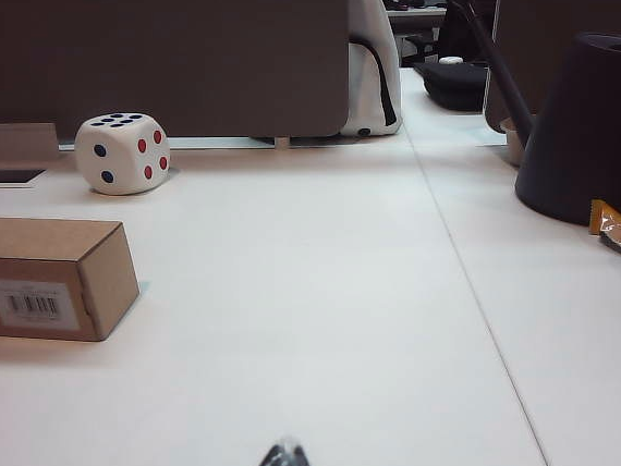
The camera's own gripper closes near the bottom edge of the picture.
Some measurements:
1. Measure the gap from the fingertips to the brown rectangular box at <57, 278>.
30.1 cm
